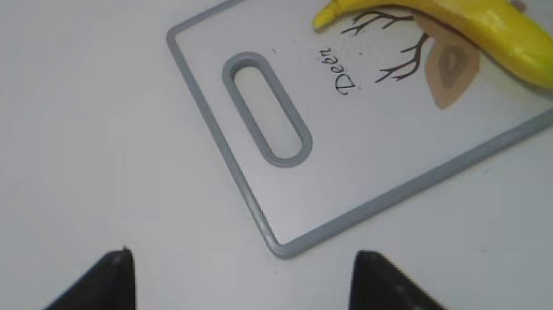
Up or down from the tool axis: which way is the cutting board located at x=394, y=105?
down
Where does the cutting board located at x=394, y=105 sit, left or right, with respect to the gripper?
right
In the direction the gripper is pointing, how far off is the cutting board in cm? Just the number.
28.2
